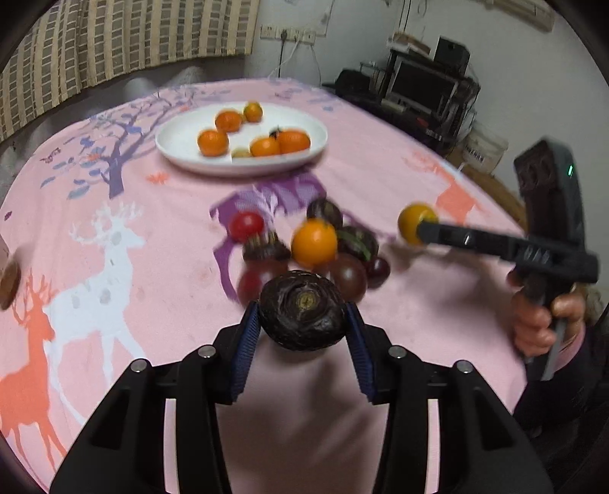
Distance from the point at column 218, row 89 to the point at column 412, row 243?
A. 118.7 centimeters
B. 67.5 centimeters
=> B. 67.5 centimeters
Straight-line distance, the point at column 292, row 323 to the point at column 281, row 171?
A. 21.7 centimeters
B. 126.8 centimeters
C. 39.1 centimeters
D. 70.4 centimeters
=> A. 21.7 centimeters
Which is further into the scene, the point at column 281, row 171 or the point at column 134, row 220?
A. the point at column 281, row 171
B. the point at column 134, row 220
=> A. the point at column 281, row 171
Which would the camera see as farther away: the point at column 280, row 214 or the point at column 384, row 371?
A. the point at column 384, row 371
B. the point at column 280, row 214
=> B. the point at column 280, row 214
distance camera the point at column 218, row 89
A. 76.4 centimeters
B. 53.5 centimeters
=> B. 53.5 centimeters
